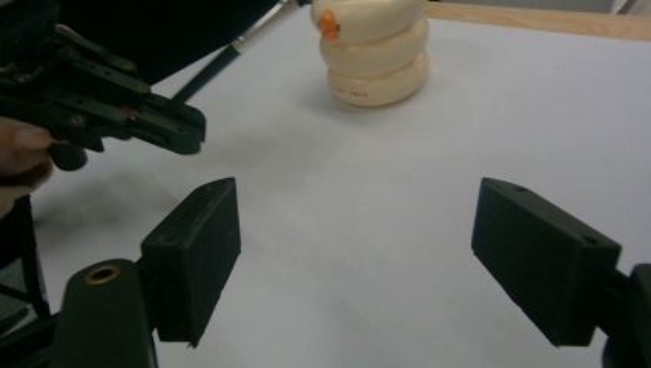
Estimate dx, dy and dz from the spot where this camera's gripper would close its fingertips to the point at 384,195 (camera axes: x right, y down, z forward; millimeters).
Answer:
(35, 2, 134)

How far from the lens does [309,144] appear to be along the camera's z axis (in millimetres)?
310

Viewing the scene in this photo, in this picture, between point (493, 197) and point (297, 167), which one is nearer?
point (493, 197)

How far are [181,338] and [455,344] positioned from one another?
0.15 m

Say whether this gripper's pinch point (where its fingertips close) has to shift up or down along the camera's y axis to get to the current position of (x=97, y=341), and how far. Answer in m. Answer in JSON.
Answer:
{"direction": "down", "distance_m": 0.017}

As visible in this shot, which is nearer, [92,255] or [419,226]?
[419,226]

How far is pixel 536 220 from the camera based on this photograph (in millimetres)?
76

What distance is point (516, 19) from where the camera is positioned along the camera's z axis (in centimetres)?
42.0

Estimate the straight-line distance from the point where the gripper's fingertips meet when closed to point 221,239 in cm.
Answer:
4.5

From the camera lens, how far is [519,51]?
1.085 feet

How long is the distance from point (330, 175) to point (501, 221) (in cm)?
19.1

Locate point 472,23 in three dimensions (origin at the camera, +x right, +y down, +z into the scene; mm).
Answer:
(175, -190, 394)

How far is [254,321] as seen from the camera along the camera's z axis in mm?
203

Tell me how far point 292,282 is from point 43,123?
17.4 centimetres

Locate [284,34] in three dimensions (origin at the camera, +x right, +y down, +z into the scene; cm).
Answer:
(-6.2, -23.0, 51.3)

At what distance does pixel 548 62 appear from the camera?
30.8 cm

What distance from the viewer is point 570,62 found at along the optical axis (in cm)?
30.1

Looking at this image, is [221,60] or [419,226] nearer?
[221,60]

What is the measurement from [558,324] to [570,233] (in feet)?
0.07

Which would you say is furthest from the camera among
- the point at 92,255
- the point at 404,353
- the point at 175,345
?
the point at 92,255

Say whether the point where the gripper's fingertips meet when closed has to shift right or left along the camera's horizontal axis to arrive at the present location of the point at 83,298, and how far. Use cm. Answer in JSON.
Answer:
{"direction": "left", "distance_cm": 5.1}

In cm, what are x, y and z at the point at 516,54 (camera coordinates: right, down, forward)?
(19.0, -12.8, 32.8)

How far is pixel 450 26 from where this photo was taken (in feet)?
1.32

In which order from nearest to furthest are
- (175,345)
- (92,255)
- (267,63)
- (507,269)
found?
(507,269)
(175,345)
(92,255)
(267,63)

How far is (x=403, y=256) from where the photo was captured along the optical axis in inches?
8.24

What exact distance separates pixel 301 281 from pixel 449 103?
8.06 inches

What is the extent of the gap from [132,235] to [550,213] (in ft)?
0.98
